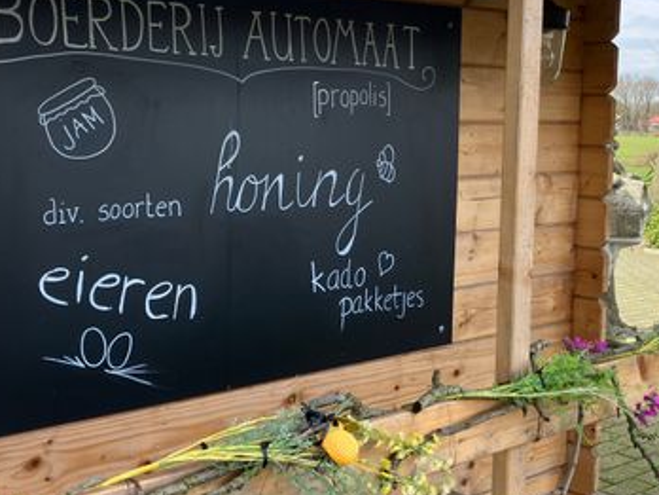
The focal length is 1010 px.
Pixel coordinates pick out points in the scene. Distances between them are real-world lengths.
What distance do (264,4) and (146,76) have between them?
0.43 metres

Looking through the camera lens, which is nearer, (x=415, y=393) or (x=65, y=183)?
(x=65, y=183)

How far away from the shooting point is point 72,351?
2.50 meters

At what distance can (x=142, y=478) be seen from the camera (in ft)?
5.80

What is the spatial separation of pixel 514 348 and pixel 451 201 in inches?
42.1

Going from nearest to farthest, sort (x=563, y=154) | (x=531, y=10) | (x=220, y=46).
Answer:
1. (x=531, y=10)
2. (x=220, y=46)
3. (x=563, y=154)

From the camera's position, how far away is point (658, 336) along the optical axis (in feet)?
9.20

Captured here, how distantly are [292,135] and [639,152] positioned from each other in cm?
2054

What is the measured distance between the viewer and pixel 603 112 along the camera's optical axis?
12.8ft

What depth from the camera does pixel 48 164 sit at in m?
2.40

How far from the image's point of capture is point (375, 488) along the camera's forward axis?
2046 millimetres

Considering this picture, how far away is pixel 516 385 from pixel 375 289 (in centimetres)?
96

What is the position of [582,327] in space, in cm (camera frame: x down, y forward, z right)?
(32, 407, 101)

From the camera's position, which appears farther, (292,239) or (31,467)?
(292,239)

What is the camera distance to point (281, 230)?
9.64 ft

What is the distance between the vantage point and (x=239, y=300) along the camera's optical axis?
9.36 feet

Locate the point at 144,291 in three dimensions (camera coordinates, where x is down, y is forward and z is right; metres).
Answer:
(0.11, 2.63, -0.48)

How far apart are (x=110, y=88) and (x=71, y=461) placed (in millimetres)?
941

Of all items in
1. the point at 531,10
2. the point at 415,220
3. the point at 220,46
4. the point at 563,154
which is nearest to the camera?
the point at 531,10

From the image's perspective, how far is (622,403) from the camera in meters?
2.48

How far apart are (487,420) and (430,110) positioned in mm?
1293

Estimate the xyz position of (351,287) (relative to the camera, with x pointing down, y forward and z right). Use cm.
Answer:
(12, 315, 7)
